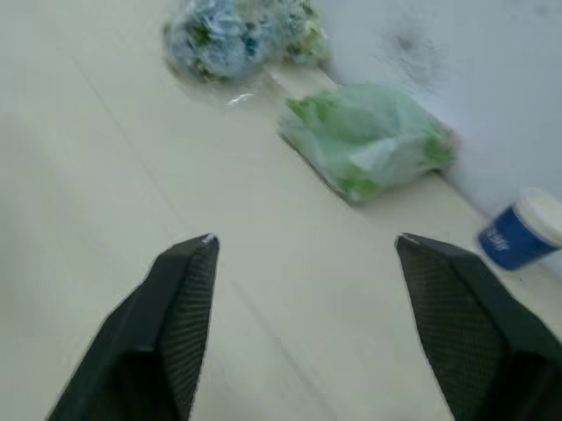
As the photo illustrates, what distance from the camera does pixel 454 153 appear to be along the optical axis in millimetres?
531

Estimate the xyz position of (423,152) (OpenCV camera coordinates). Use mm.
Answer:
(178, -72, 423)

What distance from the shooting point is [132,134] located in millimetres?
331

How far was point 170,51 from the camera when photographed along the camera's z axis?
417 mm

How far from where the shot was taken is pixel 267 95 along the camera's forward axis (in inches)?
18.62

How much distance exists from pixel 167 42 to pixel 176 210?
0.240 meters

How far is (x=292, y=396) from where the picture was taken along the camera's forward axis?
0.774 ft

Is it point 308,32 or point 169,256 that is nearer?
point 169,256

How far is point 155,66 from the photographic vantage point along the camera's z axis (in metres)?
0.418

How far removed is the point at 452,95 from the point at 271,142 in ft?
0.988

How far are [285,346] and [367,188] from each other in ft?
0.693

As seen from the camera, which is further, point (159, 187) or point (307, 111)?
point (307, 111)

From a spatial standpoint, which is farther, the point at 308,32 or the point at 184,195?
the point at 308,32

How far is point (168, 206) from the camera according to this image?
11.51 inches

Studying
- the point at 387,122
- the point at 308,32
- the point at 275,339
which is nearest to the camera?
the point at 275,339

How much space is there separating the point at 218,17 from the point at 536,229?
43.8 cm

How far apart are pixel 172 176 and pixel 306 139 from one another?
0.566ft

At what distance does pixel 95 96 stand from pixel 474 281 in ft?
1.249

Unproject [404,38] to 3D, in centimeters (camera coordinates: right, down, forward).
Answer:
(19.6, -27.1, 53.4)

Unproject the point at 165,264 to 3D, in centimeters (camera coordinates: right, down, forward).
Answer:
(-2.5, 1.2, 7.4)

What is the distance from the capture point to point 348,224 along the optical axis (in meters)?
0.376

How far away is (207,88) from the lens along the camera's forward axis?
0.429 meters

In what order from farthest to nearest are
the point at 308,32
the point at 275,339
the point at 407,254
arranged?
the point at 308,32 > the point at 275,339 > the point at 407,254
